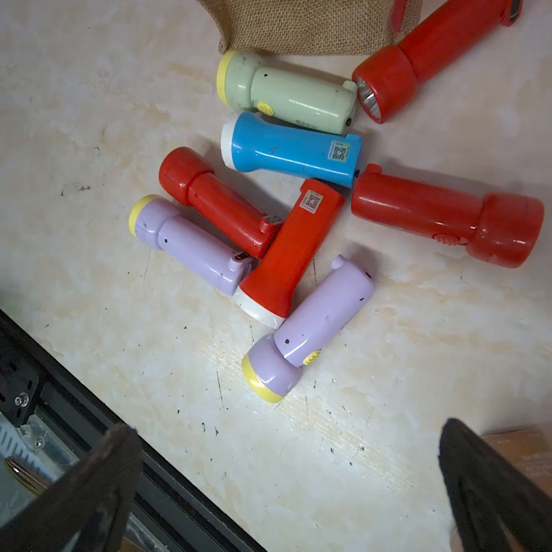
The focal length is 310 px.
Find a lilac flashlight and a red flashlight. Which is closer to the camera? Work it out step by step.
Lilac flashlight: pixel (277, 357), depth ≈ 24.2 cm
Red flashlight: pixel (495, 223), depth ≈ 20.1 cm
Depths: 20.1 < 24.2
Closer to the camera: red flashlight
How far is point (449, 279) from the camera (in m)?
0.244
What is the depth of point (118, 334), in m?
0.341
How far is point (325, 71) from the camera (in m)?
0.285
